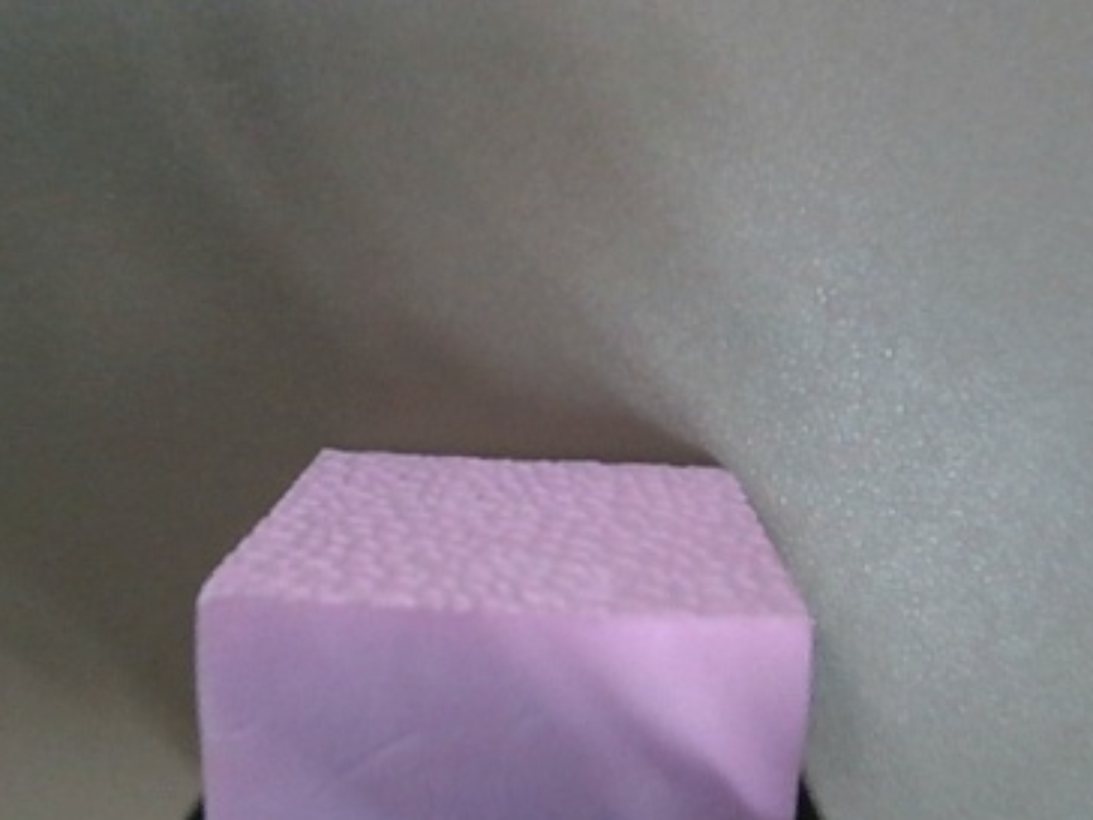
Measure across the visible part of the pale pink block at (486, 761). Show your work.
True span ≈ 5.8 cm
Edge pixels: (205, 761), (797, 761)
Span in the image = 797 - 205 = 592 px
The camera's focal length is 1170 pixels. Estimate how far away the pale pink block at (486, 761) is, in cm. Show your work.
Distance from the camera = focal length * true span / span in the image = 1170 * 5.8 / 592 = 11.5 cm
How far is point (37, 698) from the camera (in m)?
0.172
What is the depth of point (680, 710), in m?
0.114
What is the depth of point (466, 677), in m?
0.113
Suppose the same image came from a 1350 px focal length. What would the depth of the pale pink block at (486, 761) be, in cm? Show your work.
Distance from the camera = focal length * true span / span in the image = 1350 * 5.8 / 592 = 13.2 cm
